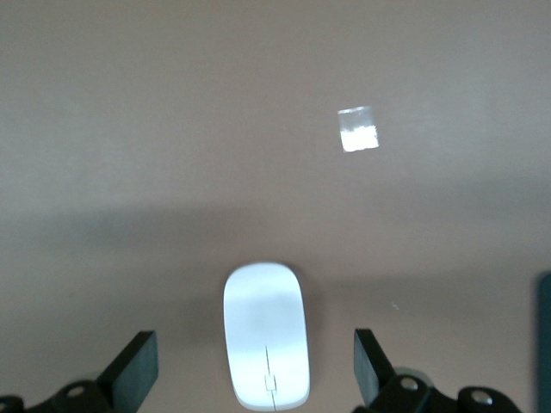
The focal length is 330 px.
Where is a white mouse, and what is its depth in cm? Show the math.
Position in the image: (264, 324)
Edges: (225, 340), (305, 333)
Size in pixels = √((305 − 225)² + (340 − 333)²) = 80 px
True size ≈ 6.1 cm
Depth = focal length × true size ÷ size in pixels = 330 × 6.1 ÷ 80 = 25.2 cm
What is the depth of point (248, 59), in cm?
23.5
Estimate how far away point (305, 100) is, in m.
0.237
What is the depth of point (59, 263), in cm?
25.5
